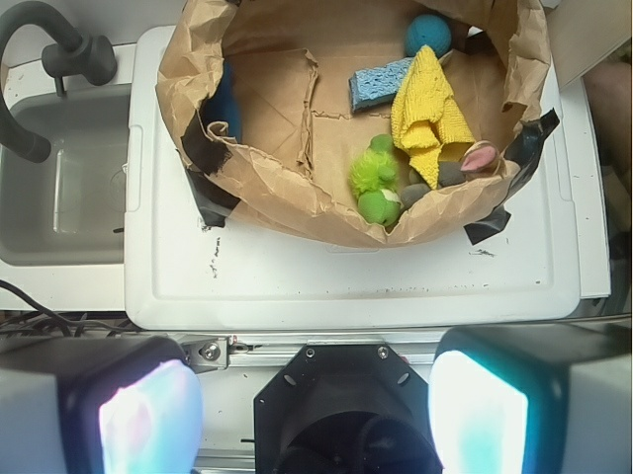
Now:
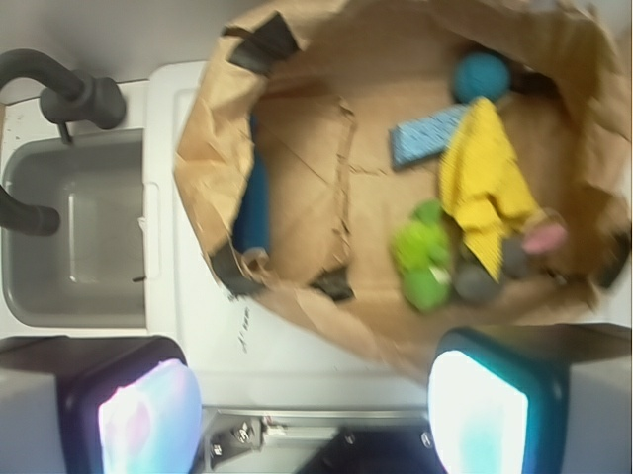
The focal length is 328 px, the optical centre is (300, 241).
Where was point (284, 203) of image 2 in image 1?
[255, 143]
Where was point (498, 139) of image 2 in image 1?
[437, 78]
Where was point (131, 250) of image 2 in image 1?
[113, 200]
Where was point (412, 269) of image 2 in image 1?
[365, 189]
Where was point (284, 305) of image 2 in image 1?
[242, 174]
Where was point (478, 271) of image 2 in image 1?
[421, 186]
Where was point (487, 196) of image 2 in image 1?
[428, 123]
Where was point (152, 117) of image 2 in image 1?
[140, 69]
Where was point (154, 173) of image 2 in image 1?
[139, 117]
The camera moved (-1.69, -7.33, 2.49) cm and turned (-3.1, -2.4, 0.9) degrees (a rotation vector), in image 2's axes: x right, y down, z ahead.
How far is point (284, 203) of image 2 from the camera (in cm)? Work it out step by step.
In image 1: (255, 143)
Lens distortion: small
Corrected for the turn = (255, 143) rotated by (3.1, 2.4, -0.9) degrees = (267, 125)
Parallax in y = 125 - 203 = -78 px
Pixels from centre = 125 - 241 = -116 px
Depth = (focal length * move down - pixels from centre * move ahead) / parallax = (328 * (-7.33) - (-116) * 2.49) / (-78) = (-2404.24 - (-288.84)) / (-78) = -2115.4 / (-78) = 27.1 cm
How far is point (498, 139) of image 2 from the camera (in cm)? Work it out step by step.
In image 1: (437, 78)
Lens distortion: too large to triangulate
Estimated depth: about 20.7 cm
